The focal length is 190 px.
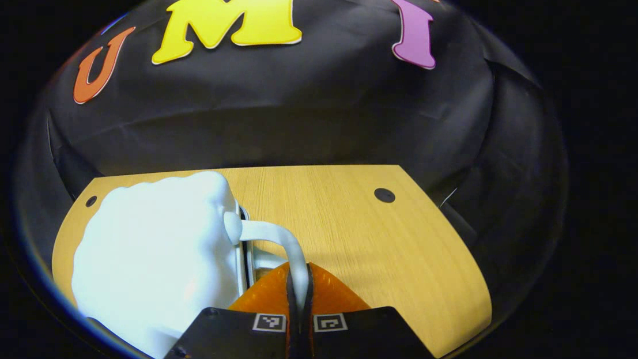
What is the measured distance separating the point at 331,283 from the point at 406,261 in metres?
0.22

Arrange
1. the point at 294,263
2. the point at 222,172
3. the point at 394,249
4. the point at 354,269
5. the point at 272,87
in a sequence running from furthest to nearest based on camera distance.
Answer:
the point at 222,172 → the point at 272,87 → the point at 394,249 → the point at 354,269 → the point at 294,263

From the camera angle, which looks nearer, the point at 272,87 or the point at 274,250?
the point at 274,250

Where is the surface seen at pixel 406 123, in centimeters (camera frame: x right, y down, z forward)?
(24.6, -17.9, 44.6)

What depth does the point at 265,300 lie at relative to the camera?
79 millimetres

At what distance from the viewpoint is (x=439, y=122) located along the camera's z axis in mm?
447

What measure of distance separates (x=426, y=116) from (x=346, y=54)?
0.30 m

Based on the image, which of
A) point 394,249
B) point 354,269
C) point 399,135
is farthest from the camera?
point 399,135

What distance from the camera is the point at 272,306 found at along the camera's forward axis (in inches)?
2.88

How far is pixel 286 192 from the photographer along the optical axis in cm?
37.4

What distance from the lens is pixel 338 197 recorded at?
14.86 inches

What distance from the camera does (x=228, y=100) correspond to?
314mm

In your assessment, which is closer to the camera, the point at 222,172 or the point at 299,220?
the point at 299,220

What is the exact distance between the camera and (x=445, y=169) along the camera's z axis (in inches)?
20.65

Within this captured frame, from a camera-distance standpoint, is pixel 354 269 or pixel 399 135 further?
pixel 399 135

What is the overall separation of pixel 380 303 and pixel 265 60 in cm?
51.5

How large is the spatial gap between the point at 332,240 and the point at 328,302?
210 millimetres

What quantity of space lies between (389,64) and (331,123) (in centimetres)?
23.0

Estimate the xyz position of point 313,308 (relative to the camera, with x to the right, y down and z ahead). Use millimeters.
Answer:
(-1, 77, 75)

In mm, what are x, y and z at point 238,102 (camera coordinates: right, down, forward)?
(-164, -185, 324)

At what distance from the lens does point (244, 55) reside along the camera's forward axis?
0.26 metres

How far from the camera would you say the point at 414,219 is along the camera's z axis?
34.3 cm

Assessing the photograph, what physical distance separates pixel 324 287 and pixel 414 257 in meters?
0.25
